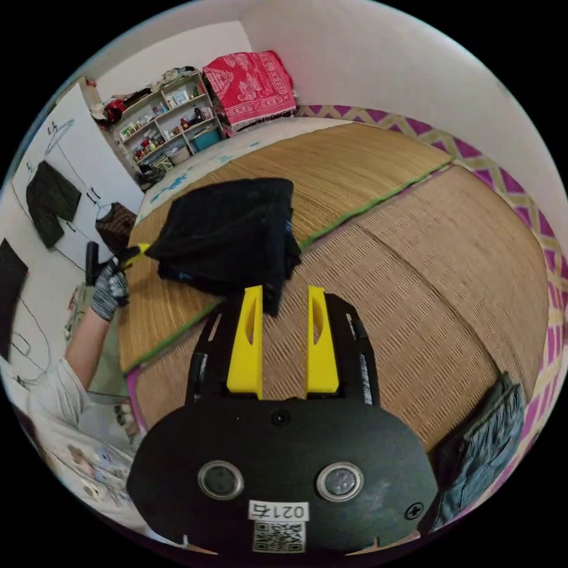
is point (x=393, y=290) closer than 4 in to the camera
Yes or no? no
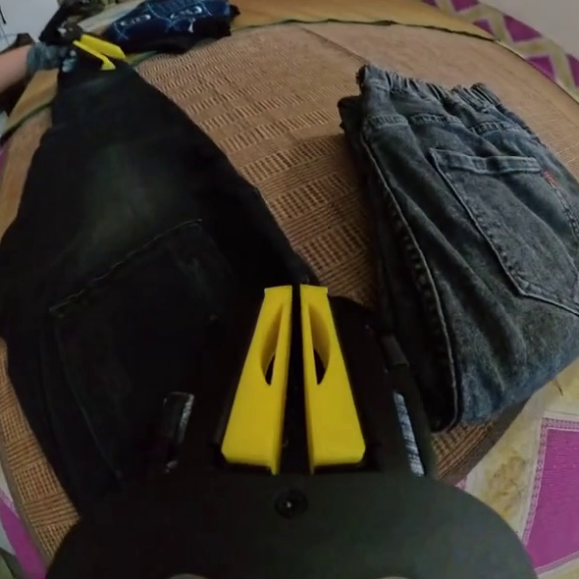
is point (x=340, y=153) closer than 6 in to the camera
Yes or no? no
